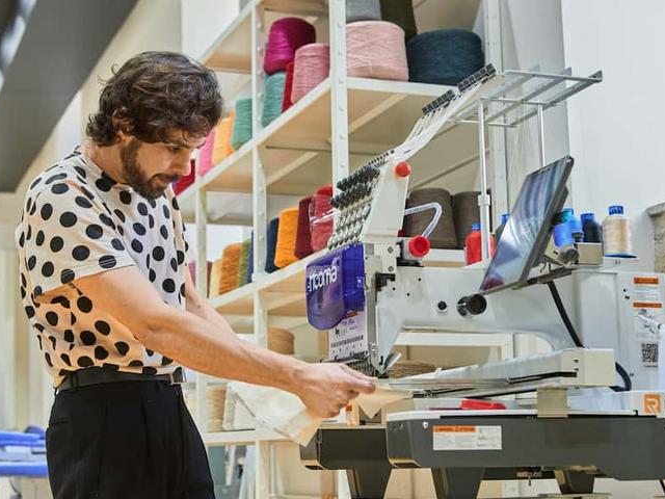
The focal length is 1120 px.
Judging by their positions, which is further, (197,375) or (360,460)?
(197,375)

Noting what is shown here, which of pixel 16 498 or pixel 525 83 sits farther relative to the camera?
pixel 16 498

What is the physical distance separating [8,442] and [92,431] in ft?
6.66

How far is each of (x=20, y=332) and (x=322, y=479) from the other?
25.4 ft

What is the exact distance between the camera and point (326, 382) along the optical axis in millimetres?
1506

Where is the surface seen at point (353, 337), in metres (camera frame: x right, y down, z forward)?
(0.04, 0.15, 1.94)

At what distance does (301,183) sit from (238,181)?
24 cm

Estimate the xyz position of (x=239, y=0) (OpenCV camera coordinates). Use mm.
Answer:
(-418, -1119, 5046)

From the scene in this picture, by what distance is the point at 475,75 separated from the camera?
78.2 inches

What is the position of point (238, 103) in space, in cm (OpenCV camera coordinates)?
(-33, -51, 392)

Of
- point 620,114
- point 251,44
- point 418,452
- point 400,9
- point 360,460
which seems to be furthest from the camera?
point 251,44

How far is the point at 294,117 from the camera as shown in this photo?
3354mm

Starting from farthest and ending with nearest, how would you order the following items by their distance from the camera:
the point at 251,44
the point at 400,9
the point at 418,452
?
the point at 251,44 → the point at 400,9 → the point at 418,452

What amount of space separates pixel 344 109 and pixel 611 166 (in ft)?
2.35

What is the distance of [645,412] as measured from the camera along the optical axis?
1702 mm

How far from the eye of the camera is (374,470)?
1.97 metres

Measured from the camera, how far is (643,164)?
106 inches

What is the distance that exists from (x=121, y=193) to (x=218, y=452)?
10.9 feet

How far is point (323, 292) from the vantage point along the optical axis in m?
2.00

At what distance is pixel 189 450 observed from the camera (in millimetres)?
1697

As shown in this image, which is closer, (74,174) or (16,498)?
(74,174)

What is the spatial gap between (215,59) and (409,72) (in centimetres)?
134

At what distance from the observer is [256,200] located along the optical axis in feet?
12.0
